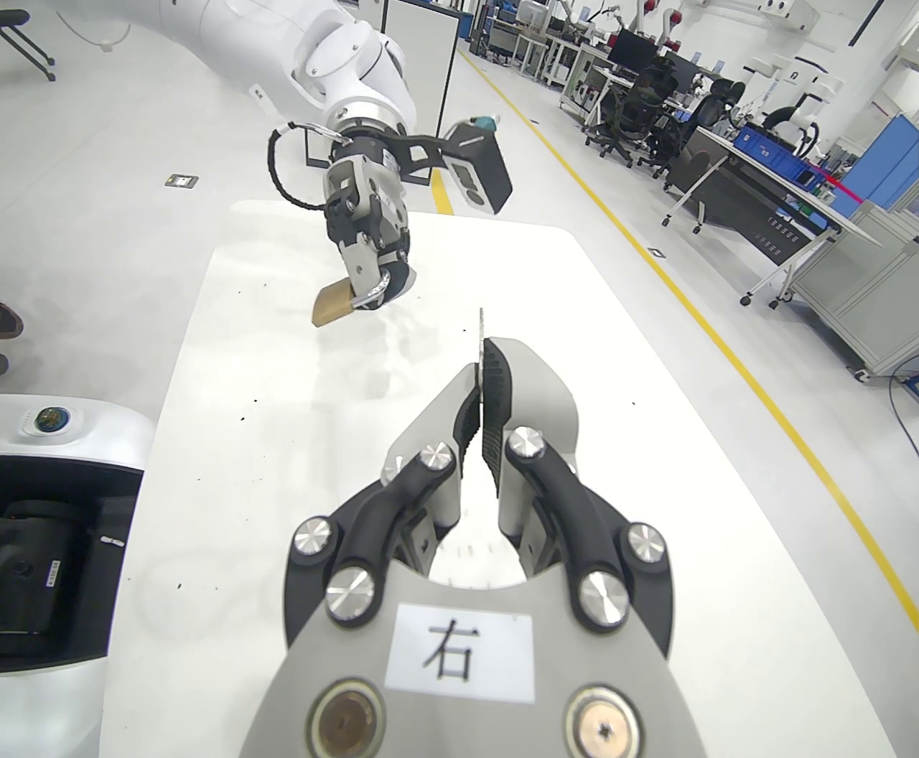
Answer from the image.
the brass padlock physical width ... 3.7 cm
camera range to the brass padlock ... 26.3 cm
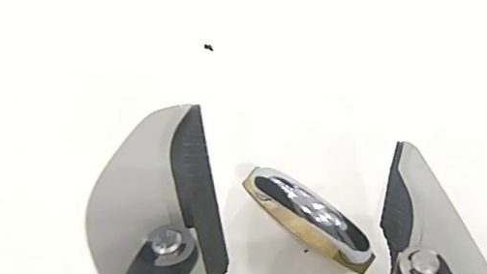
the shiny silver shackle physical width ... 1.4 cm
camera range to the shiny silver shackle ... 13.7 cm
